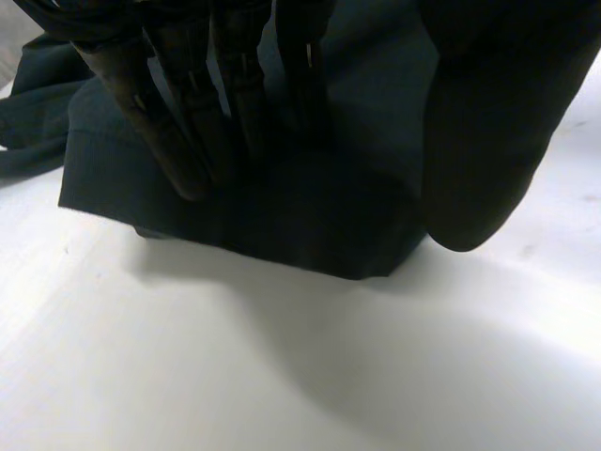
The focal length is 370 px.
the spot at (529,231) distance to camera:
16 centimeters
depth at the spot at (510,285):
15 centimeters
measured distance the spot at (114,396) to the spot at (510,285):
18 centimeters
